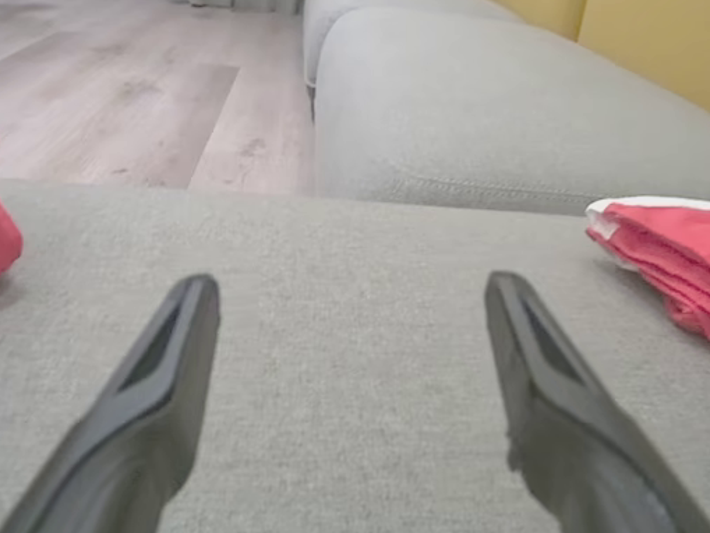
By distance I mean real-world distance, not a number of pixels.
Measured point to point, the point at (3, 35) and the point at (237, 257) are 2479 mm apart.
Taking the point at (702, 475) as the reference, the point at (237, 257) is farther away by 106 mm.
The camera sees the point at (3, 35) at a depth of 2373 mm.
Measured from the camera, the point at (461, 469) is 243 mm away.
